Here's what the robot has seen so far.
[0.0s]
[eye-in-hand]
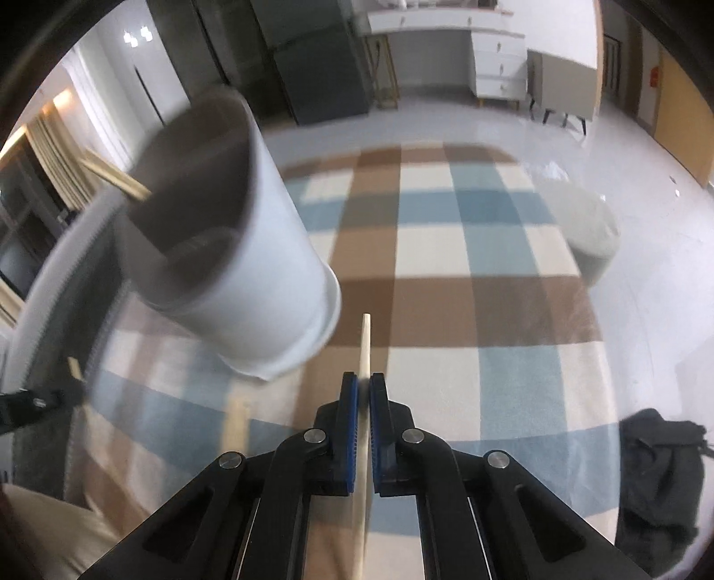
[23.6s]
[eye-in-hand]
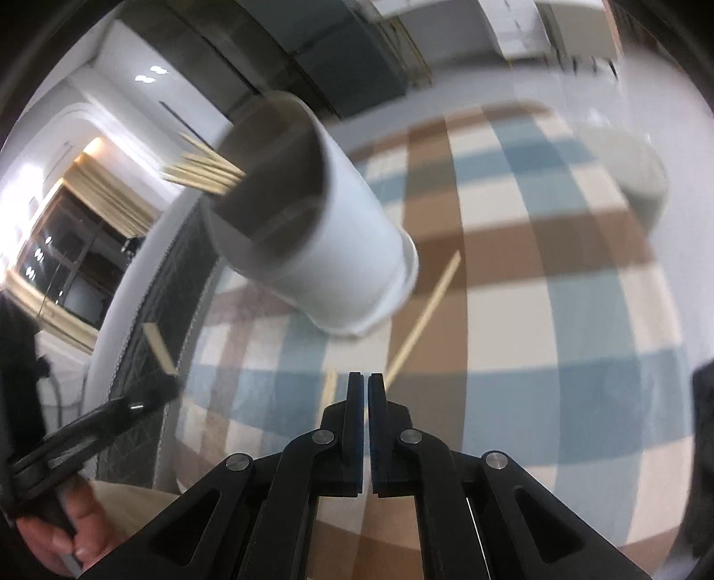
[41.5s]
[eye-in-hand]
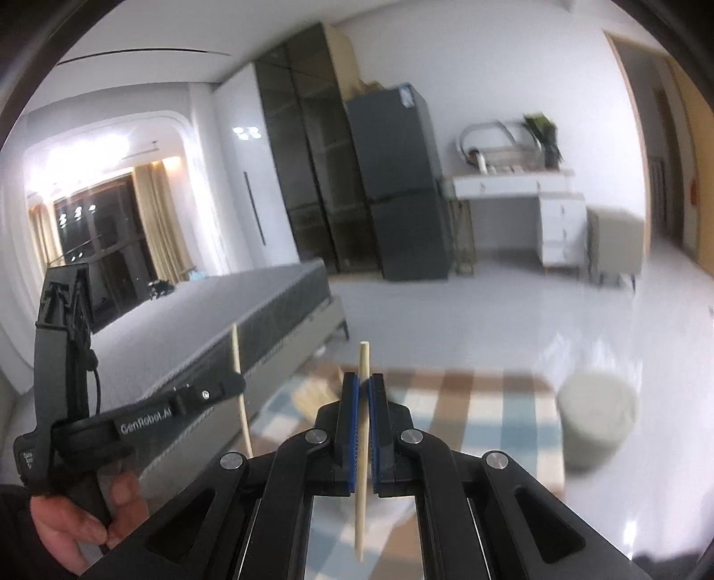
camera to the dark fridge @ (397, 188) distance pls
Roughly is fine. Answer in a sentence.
The depth at the dark fridge @ (397, 188) is 171 cm.

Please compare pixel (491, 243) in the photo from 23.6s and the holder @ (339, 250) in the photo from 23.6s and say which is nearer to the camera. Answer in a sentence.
Pixel (491, 243) in the photo from 23.6s and the holder @ (339, 250) in the photo from 23.6s differ in depth, and the closer of them is the holder @ (339, 250) in the photo from 23.6s.

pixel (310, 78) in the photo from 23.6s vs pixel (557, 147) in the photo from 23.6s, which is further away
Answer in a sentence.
From the camera's viewpoint, the farther of pixel (310, 78) in the photo from 23.6s and pixel (557, 147) in the photo from 23.6s is pixel (310, 78) in the photo from 23.6s.

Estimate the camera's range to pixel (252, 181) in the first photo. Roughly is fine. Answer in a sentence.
The distance from the camera to pixel (252, 181) in the first photo is 11 cm.

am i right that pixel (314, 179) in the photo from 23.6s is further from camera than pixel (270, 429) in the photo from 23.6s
nope

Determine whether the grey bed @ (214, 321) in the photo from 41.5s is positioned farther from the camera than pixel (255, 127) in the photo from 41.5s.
nope

